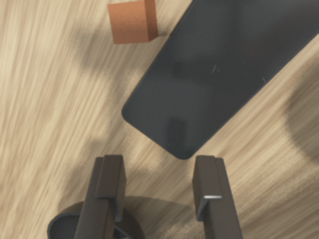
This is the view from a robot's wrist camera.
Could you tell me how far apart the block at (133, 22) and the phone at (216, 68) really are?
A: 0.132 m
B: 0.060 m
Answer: B
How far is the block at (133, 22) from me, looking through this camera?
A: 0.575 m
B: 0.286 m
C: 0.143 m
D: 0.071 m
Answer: C
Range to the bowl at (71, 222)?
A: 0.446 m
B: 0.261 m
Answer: B
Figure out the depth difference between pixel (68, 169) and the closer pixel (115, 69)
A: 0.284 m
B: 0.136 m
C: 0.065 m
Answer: C
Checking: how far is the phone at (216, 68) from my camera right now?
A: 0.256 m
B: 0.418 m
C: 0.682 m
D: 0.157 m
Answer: D
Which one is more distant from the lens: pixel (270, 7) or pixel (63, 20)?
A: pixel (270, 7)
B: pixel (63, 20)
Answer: B
